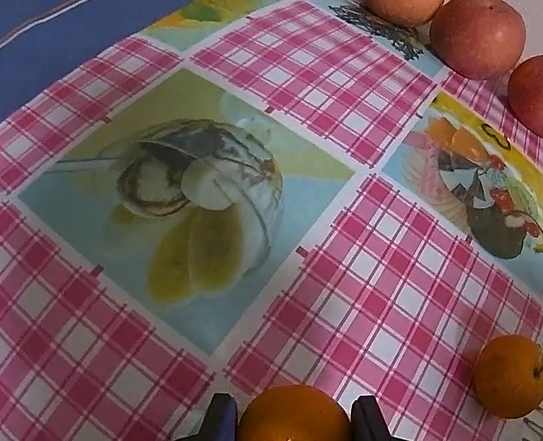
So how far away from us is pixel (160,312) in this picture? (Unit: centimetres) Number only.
14.1

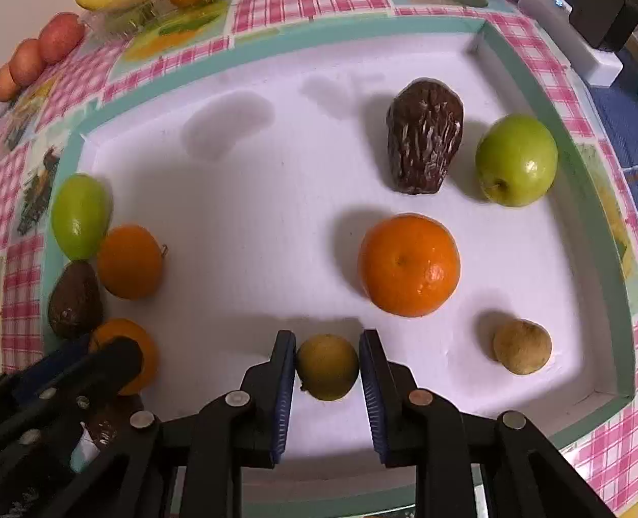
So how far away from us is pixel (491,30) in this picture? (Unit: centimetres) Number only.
13.1

